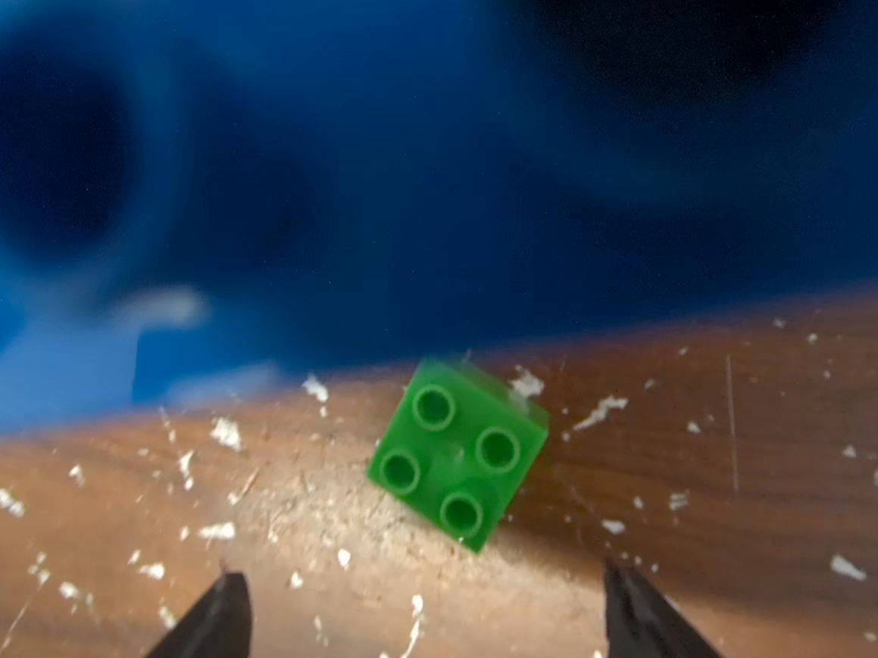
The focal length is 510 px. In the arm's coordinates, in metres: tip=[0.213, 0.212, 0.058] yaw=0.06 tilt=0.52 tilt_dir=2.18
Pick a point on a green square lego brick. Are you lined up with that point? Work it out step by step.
Green square lego brick: at (466, 435)
Spot straight below the gripper: (443, 550)
Gap right in the image ≈ 0.004 m
Gap up in the image ≈ 0.025 m
Image right, in the arm's axes = (cos(yaw), sin(yaw)) = (cos(0.06), sin(0.06)) = (0.998, 0.060)
Image up, in the arm's axes = (-sin(yaw), cos(yaw)) = (-0.060, 0.998)
Move = gap right × image right + gap up × image up = 0.004 × (0.998, 0.060) + 0.025 × (-0.060, 0.998) = (0.002, 0.025) m
Target = tip + move = (0.213, 0.212) + (0.002, 0.025) = (0.215, 0.237) m
Length of the move = √(0.002² + 0.025²) = 0.025 m
Lined up (within 0.02 m)? 0.025 ≥ 0.02, so no
